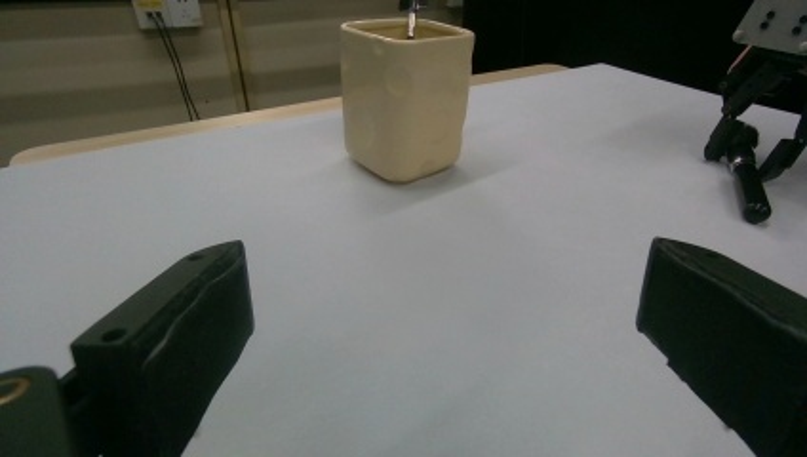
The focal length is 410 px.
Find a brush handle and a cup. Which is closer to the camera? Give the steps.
Brush handle: pixel (752, 191), depth: about 31.9 cm
Cup: pixel (408, 105), depth: about 28.9 cm
Comparison: 28.9 < 31.9
Closer to the camera: cup
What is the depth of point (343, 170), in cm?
35.1
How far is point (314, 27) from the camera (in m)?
1.461
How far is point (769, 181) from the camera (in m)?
0.362
